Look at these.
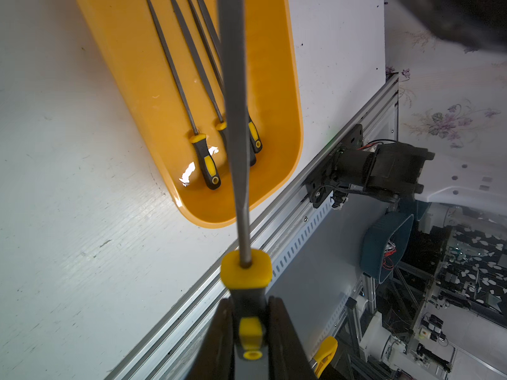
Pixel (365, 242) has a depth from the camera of 24.6 in.
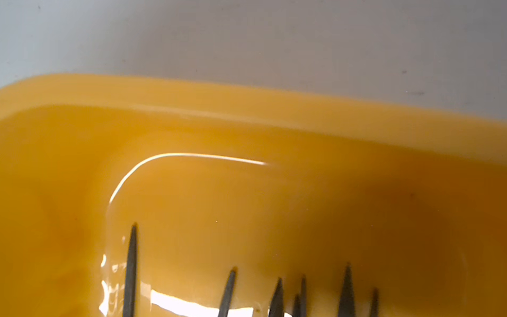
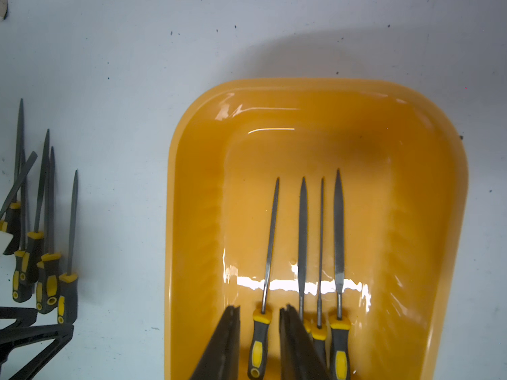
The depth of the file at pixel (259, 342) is 8.0 in.
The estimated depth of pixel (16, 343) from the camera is 7.5 in.
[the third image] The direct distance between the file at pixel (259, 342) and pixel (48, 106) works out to 12.5 in.
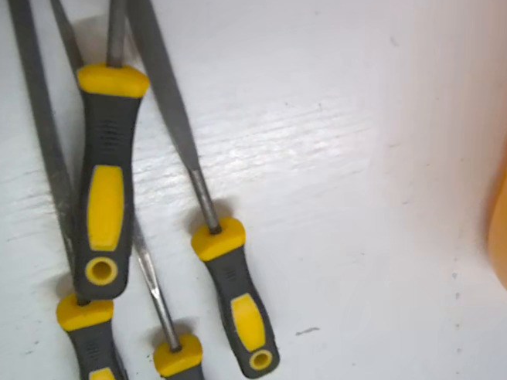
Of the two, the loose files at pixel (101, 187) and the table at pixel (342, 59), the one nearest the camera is the loose files.
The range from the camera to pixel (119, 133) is 5.0 in.
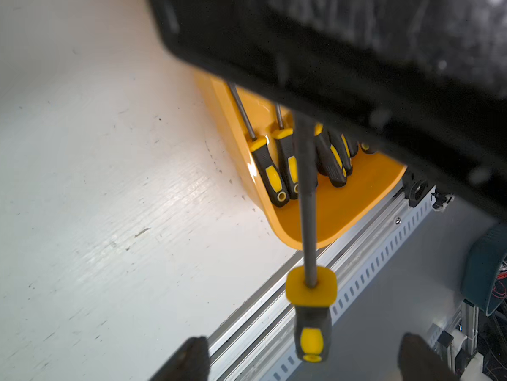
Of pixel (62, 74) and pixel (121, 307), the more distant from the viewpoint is pixel (121, 307).
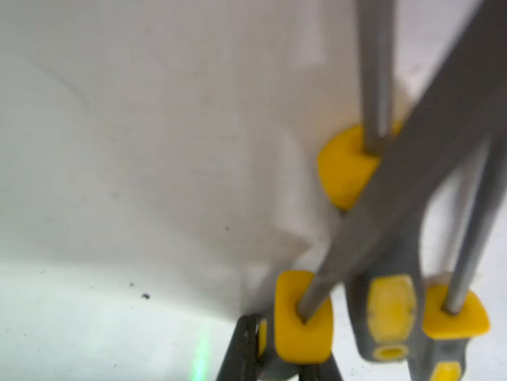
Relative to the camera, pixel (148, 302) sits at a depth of 3.7 in.
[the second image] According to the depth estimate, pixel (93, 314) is 5.4 in from the camera.
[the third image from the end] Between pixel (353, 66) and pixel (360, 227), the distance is 2.2 in.
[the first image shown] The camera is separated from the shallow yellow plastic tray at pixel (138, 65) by 7.2 in.
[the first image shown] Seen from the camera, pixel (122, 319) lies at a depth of 9.0 in.
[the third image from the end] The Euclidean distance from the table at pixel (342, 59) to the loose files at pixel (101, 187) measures 3.1 in.
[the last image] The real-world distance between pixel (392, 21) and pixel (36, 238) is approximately 3.2 in.
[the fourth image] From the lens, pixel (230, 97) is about 5.9 in away.
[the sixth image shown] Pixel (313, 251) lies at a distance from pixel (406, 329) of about 1.1 in.
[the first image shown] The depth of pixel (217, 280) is 11.9 in.
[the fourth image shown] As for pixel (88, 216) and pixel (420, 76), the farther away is pixel (420, 76).
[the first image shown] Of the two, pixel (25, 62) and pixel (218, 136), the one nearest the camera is pixel (25, 62).
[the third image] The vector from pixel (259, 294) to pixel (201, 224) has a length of 3.4 in.
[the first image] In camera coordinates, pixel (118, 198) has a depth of 7.9 in.
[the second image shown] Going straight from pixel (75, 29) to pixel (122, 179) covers 2.3 in.
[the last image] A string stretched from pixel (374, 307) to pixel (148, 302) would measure 2.7 in.
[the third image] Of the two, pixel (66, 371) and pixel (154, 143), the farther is pixel (66, 371).
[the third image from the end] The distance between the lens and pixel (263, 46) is 5.7 in.
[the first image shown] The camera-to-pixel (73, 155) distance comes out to 6.8 in.
